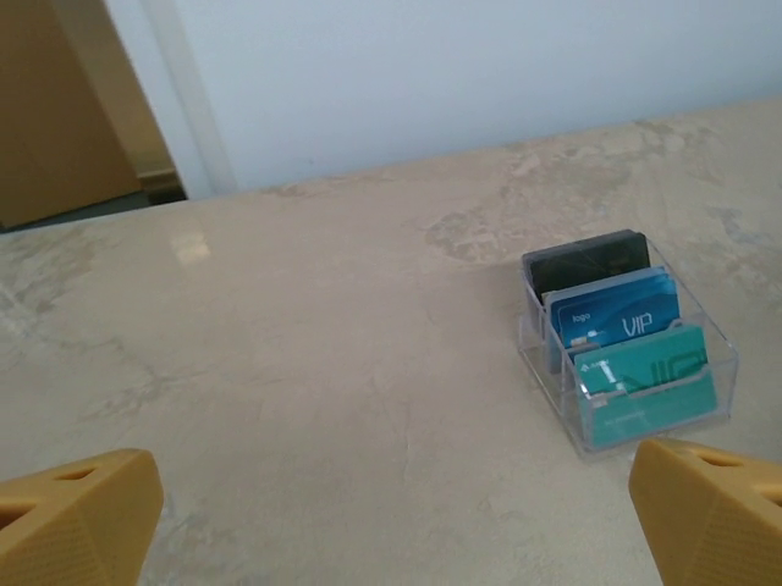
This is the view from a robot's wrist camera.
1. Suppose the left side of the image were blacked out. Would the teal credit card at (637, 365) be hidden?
no
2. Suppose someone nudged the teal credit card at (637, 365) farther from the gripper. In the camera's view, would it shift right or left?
right
